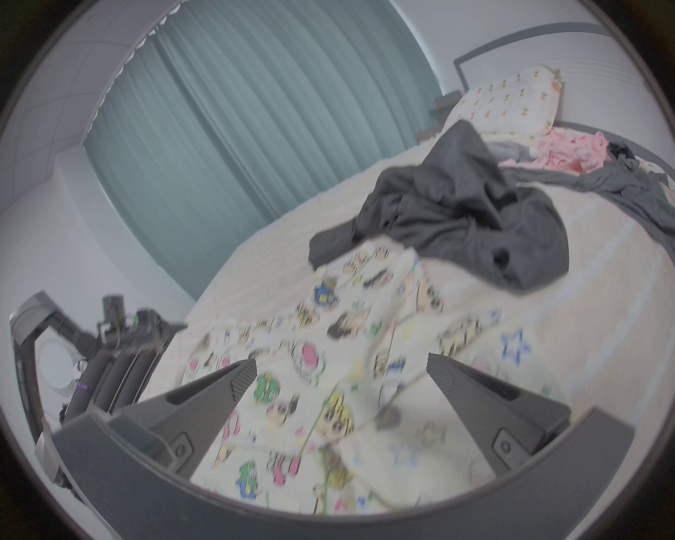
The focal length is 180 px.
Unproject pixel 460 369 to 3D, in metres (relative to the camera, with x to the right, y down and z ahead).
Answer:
(0.055, 0.044, 0.065)

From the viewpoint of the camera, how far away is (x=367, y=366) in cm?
16.2

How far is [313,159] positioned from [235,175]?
65.2 cm

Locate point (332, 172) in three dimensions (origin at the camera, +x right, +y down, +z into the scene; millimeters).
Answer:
(-36, -754, 1309)

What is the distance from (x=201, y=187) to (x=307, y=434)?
184.2 cm

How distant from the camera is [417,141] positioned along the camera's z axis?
49.17 inches

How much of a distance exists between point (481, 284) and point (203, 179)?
186.9 centimetres

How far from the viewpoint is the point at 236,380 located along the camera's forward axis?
0.069 meters

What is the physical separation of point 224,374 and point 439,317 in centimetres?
17.4

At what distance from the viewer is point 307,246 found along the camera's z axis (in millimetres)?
524

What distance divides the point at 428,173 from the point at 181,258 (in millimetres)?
2368

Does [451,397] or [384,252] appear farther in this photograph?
[384,252]

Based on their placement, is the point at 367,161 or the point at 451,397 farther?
the point at 367,161

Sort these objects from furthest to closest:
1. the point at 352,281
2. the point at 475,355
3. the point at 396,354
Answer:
the point at 352,281, the point at 396,354, the point at 475,355

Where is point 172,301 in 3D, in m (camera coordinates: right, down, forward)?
(-1.968, 0.369, 1.692)

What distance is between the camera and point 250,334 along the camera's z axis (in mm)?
321

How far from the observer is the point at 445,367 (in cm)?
7.4

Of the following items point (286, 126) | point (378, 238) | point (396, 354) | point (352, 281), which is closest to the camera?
point (396, 354)

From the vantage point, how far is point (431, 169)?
0.236 meters

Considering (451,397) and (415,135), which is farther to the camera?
(415,135)

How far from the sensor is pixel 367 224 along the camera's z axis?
320 mm

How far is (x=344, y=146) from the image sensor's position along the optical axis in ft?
3.937

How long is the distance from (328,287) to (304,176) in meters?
1.295
